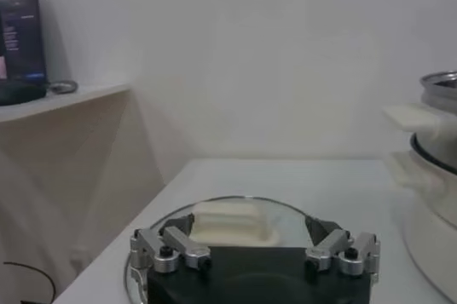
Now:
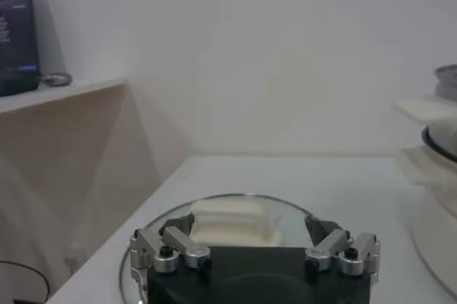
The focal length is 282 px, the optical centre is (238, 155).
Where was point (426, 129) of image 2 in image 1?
[414, 135]
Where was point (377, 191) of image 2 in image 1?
[373, 193]
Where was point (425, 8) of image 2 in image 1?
[419, 14]
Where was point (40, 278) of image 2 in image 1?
[46, 279]
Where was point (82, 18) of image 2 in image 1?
[87, 27]
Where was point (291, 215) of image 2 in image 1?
[288, 217]
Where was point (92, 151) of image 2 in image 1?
[97, 155]
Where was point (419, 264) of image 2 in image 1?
[409, 263]
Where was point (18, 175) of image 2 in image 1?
[25, 179]
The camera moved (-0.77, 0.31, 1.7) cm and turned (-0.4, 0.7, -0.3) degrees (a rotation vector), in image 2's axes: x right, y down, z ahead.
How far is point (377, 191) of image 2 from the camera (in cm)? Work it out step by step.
Match in image 1: (373, 193)
Lens distortion: small
With the camera's turn undone = (373, 193) rotated by (0.4, -0.7, 0.3) degrees = (368, 191)
Shift in x = 368 - 377 = -9 px, too small to triangulate
Depth: about 49.3 cm
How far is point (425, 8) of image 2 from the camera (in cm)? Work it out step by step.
Match in image 1: (419, 14)
Lens distortion: small
With the camera's turn undone = (419, 14) rotated by (0.4, -0.7, 0.3) degrees = (416, 14)
Shift in x = 416 - 425 = -9 px, too small to triangulate
Depth: about 52.9 cm
